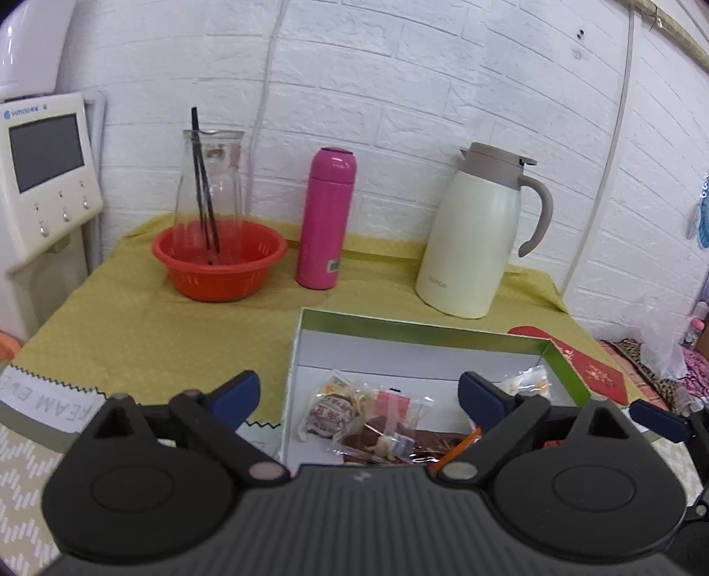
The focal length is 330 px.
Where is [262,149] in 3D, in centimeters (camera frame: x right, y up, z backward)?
(-15.6, 22.0, -45.0)

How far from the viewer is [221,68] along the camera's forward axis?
0.374 metres

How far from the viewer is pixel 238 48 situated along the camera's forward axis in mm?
363

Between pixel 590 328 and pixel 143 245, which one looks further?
pixel 590 328

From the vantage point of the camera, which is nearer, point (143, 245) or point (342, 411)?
point (342, 411)

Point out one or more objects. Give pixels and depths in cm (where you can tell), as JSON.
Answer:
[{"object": "white brick wall", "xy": [399, 89], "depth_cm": 42.9}, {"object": "mustard-yellow cloth", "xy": [133, 328], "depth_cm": 29.9}, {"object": "thin cable", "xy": [613, 146]}]

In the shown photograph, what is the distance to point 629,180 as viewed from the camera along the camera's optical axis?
20.90 inches

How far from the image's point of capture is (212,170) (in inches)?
13.27

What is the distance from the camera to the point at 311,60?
1.286ft

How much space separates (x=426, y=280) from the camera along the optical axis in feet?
1.642

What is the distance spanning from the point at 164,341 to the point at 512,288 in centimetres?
58.2

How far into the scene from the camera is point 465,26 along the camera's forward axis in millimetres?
378

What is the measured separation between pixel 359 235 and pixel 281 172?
163 millimetres

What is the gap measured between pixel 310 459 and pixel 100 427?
0.185 m

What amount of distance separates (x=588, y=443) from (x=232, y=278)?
14.39 inches

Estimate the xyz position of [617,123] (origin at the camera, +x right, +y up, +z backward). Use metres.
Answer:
(0.529, 0.358, -0.466)

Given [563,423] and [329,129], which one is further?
[329,129]

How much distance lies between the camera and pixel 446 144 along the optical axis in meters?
0.480
